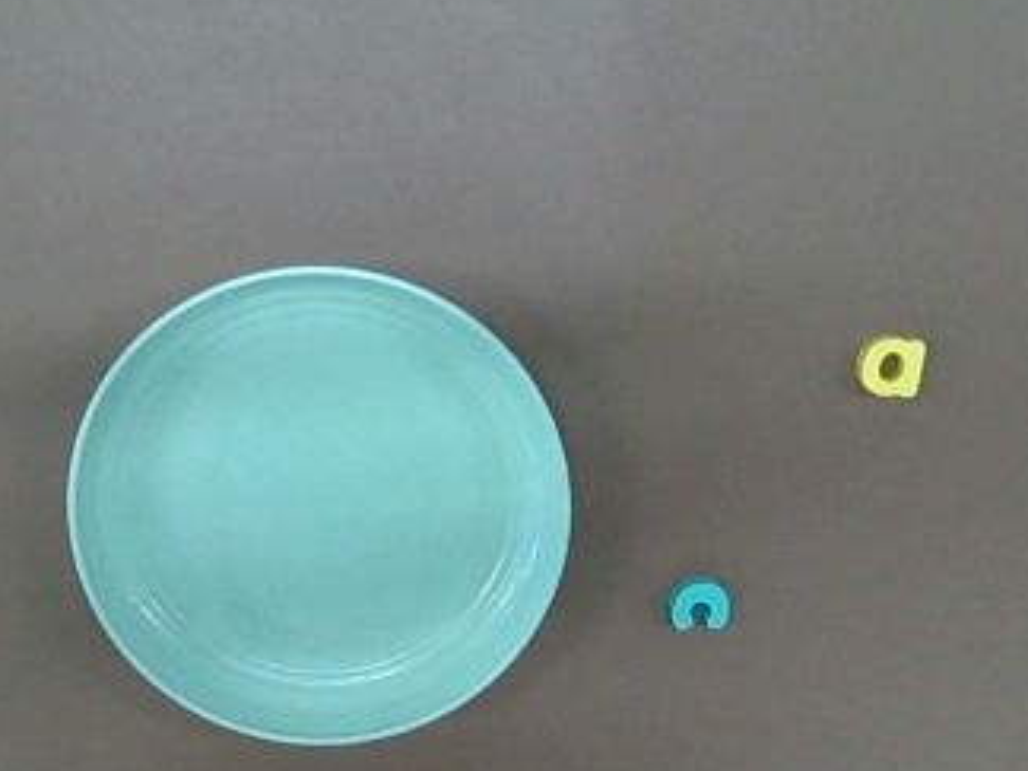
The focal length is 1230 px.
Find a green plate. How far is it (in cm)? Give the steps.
Location: (322, 506)
Opposite edges: (68, 506), (569, 506)
Size in pixels = 569 - 68 = 501 px
Physical size ≈ 19.6 cm
Distance from the camera = focal length * physical size / size in pixels = 1230 * 19.6 / 501 = 48.1 cm
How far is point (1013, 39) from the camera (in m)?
0.469
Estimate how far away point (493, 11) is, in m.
0.460
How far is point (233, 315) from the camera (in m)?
0.476
